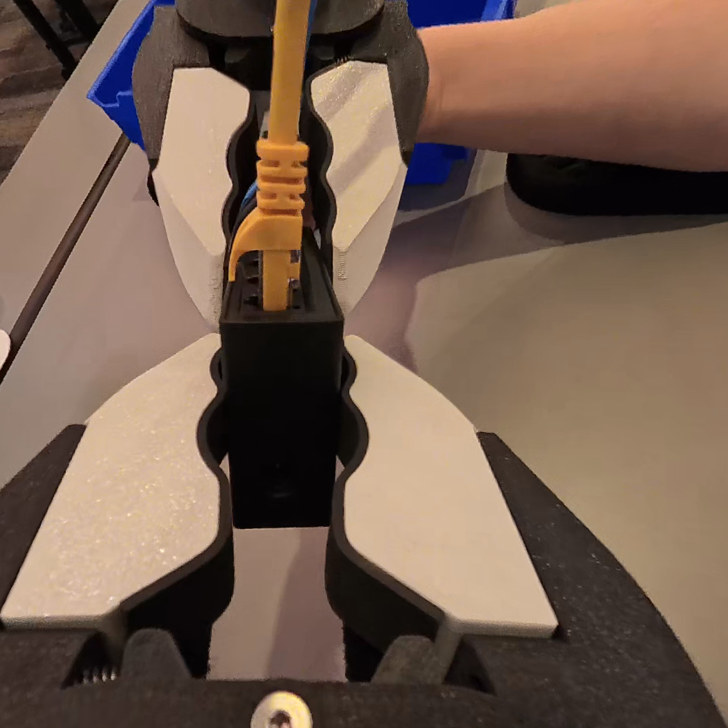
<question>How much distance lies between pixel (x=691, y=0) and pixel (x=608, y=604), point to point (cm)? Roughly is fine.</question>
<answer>30</answer>
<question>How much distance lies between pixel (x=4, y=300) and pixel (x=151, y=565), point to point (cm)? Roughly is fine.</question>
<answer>51</answer>
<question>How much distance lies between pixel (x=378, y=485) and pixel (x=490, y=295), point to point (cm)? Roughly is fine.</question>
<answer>27</answer>
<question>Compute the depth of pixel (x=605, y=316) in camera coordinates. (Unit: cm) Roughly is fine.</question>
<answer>31</answer>
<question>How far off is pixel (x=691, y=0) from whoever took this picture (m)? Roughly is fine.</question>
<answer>0.26</answer>
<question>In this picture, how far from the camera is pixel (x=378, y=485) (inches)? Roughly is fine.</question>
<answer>3</answer>
